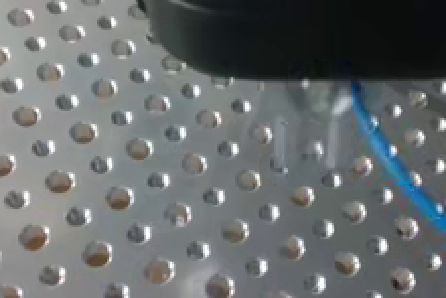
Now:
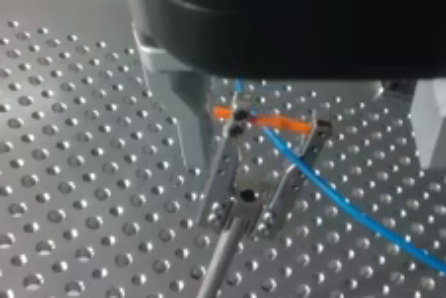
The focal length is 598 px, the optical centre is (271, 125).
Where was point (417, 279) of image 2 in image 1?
out of view
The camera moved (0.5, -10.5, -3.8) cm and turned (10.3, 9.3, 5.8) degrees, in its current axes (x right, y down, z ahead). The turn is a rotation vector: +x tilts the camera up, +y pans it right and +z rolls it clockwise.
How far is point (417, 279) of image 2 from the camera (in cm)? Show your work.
Match in image 1: out of view, so can't triangulate
Estimated depth ≈ 36.5 cm
